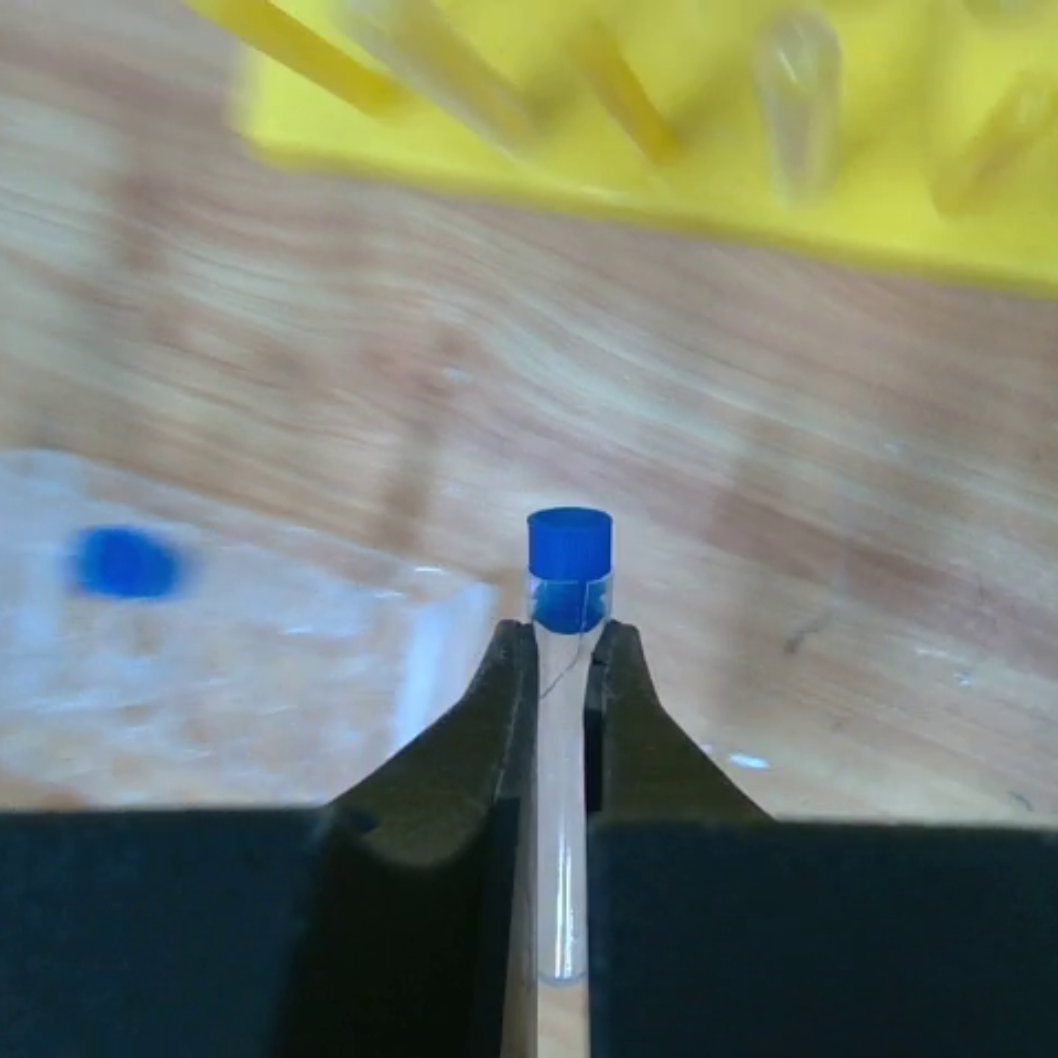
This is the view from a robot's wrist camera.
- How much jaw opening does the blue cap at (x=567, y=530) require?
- About 1.2cm, judging by the image.
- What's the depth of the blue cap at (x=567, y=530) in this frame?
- 13.4cm or so.
